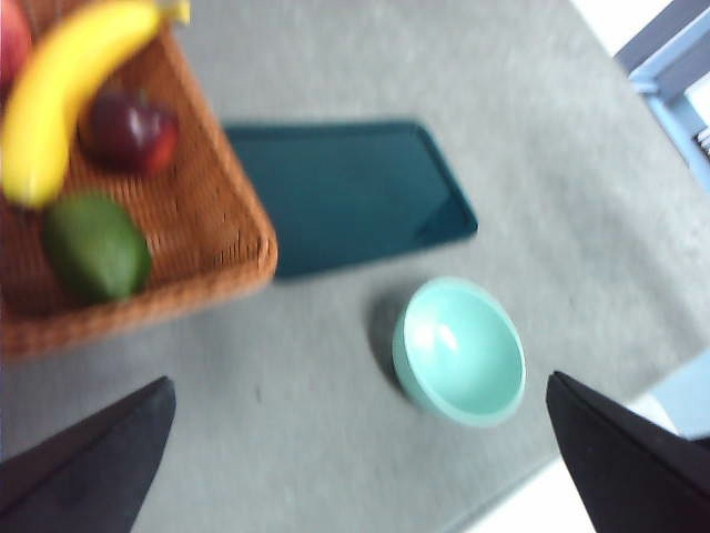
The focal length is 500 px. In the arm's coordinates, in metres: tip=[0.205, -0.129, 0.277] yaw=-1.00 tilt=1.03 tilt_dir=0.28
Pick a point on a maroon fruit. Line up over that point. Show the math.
Maroon fruit: pixel (131, 132)
Where the gripper would land: (191, 529)
Error right in the picture ≈ -0.095 m
Error up in the picture ≈ 0.225 m
Picture right, in the arm's axes = (cos(yaw), sin(yaw)) = (cos(-1.00), sin(-1.00)) = (0.540, -0.841)
Picture up, in the arm's axes = (-sin(yaw), cos(yaw)) = (0.841, 0.540)
Move = error right × picture right + error up × picture up = -0.095 × (0.540, -0.841) + 0.225 × (0.841, 0.540) = (0.138, 0.201) m
Goal = tip + move = (0.205, -0.129) + (0.138, 0.201) = (0.343, 0.072) m
Distance to move = √(0.138² + 0.201²) = 0.244 m
Already lined up (within 0.02 m)? 0.244 ≥ 0.02, so no
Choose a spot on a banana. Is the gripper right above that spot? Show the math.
Banana: pixel (67, 93)
Where the gripper would land: (191, 529)
Error right in the picture ≈ -0.143 m
Error up in the picture ≈ 0.253 m
Picture right, in the arm's axes = (cos(yaw), sin(yaw)) = (cos(-1.00), sin(-1.00)) = (0.540, -0.841)
Picture up, in the arm's axes = (-sin(yaw), cos(yaw)) = (0.841, 0.540)
Move = error right × picture right + error up × picture up = -0.143 × (0.540, -0.841) + 0.253 × (0.841, 0.540) = (0.136, 0.257) m
Goal = tip + move = (0.205, -0.129) + (0.136, 0.257) = (0.341, 0.128) m
Distance to move = √(0.136² + 0.257²) = 0.291 m
Lined up (within 0.02 m)? 0.291 ≥ 0.02, so no
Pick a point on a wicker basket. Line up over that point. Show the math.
Wicker basket: pixel (212, 212)
Where the gripper would land: (191, 529)
Error right in the picture ≈ -0.032 m, ignoring height (the point only appears right of the landing spot because of the viewpoint)
Error up in the picture ≈ 0.204 m
Picture right, in the arm's axes = (cos(yaw), sin(yaw)) = (cos(-1.00), sin(-1.00)) = (0.540, -0.841)
Picture up, in the arm's axes = (-sin(yaw), cos(yaw)) = (0.841, 0.540)
Move = error right × picture right + error up × picture up = -0.032 × (0.540, -0.841) + 0.204 × (0.841, 0.540) = (0.154, 0.137) m
Goal = tip + move = (0.205, -0.129) + (0.154, 0.137) = (0.359, 0.008) m
Distance to move = √(0.154² + 0.137²) = 0.206 m
Already lined up (within 0.02 m)? 0.206 ≥ 0.02, so no
